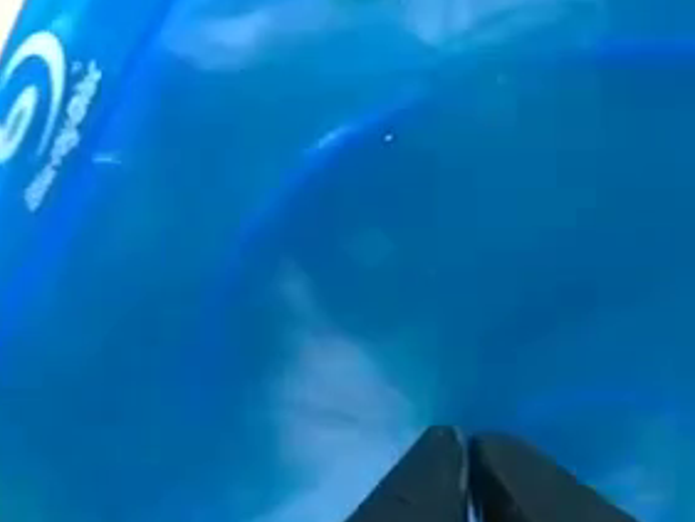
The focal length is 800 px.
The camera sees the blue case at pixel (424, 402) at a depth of 11.7cm.
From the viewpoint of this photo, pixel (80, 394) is 12.9cm away.
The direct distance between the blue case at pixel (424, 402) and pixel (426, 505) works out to 3.9cm.
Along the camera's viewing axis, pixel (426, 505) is 7.8cm out.
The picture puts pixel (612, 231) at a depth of 10.5cm.
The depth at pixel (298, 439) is 12.2cm.
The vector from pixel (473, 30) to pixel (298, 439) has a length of 6.4cm.
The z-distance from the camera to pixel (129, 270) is 12.2cm.
